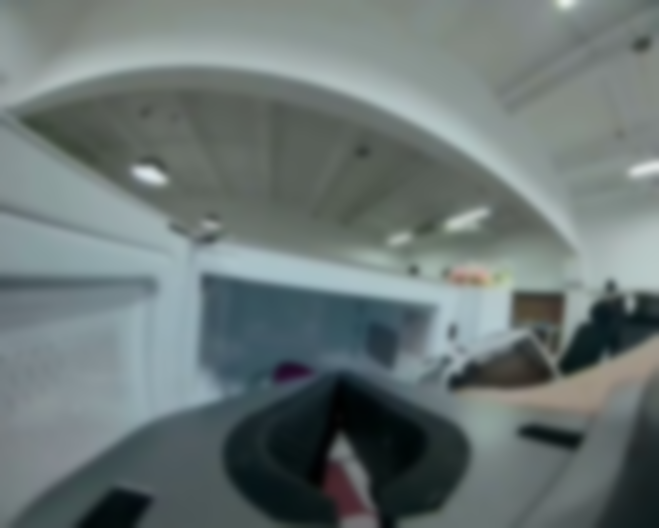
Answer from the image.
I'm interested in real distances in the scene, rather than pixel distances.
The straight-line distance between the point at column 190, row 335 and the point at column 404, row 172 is 3.66 m.
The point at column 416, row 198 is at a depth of 3.80 m.
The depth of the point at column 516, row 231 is 3.49 m.
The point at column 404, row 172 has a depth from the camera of 3.13 m.
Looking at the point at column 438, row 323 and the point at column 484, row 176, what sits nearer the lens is the point at column 438, row 323.
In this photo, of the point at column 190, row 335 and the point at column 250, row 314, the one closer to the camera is the point at column 190, row 335.
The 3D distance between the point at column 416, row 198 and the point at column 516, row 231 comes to 2.49 m.
